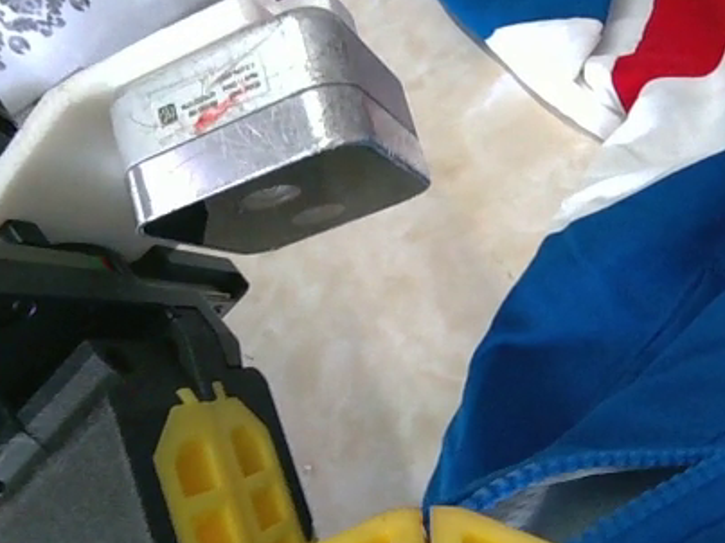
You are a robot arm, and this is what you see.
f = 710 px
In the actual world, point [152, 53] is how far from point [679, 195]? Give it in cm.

around 16.1 centimeters

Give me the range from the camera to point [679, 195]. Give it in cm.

around 21.0 centimeters

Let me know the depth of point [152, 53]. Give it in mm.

around 117 millimeters

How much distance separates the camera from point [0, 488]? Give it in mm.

around 130 millimeters

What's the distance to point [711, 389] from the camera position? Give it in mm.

around 190 millimeters

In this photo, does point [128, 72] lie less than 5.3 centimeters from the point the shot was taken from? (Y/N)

N

